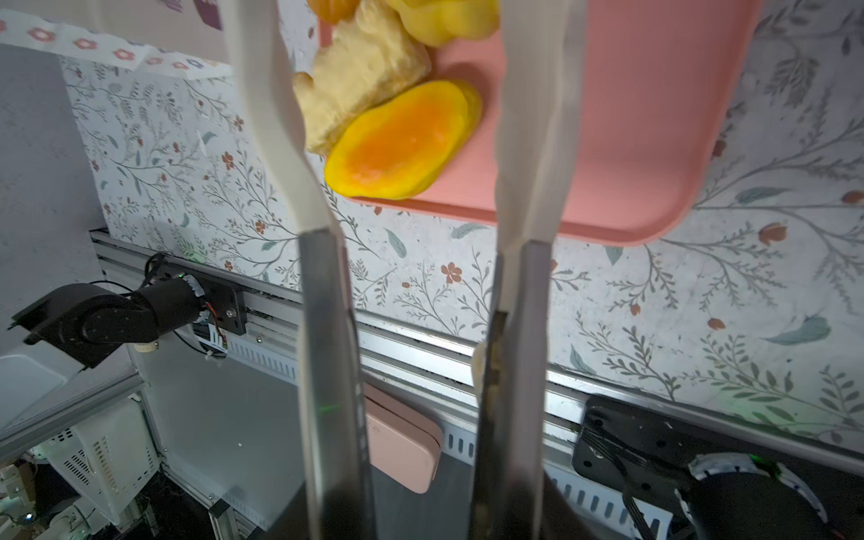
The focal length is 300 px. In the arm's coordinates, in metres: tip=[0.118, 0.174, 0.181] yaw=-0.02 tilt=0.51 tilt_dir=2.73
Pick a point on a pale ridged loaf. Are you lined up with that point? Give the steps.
Pale ridged loaf: pixel (365, 78)
Going straight down, the gripper lands at: (523, 277)
Offset right in the image ~ -0.094 m
Offset up in the image ~ 0.125 m
Image right, in the arm's axes = (cos(yaw), sin(yaw)) = (cos(-0.02), sin(-0.02)) = (1.000, -0.020)
Image up, in the arm's axes = (-sin(yaw), cos(yaw)) = (0.020, 1.000)
Move = offset right * image right + offset up * image up = -0.094 * (1.000, -0.020) + 0.125 * (0.020, 1.000) = (-0.091, 0.127) m
Goal = tip + move = (0.118, 0.174) + (-0.091, 0.127) = (0.027, 0.301) m
Distance to move = sqrt((-0.091)**2 + 0.127**2) = 0.156 m
Lined up (within 0.02 m)? 0.156 >= 0.02, so no
